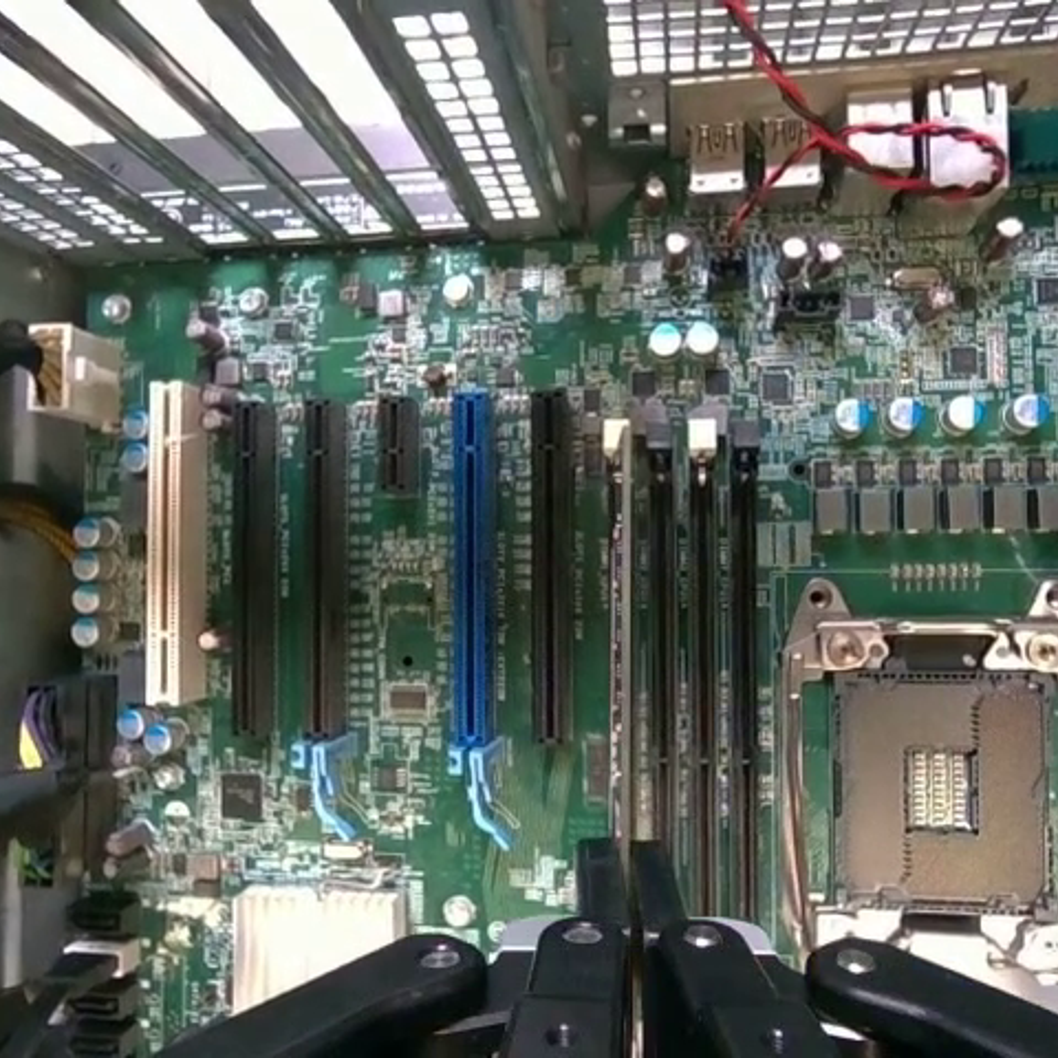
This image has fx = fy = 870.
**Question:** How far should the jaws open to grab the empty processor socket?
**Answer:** About 4.8 cm across.

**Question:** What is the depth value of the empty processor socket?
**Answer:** I'd estimate 21.3 cm.

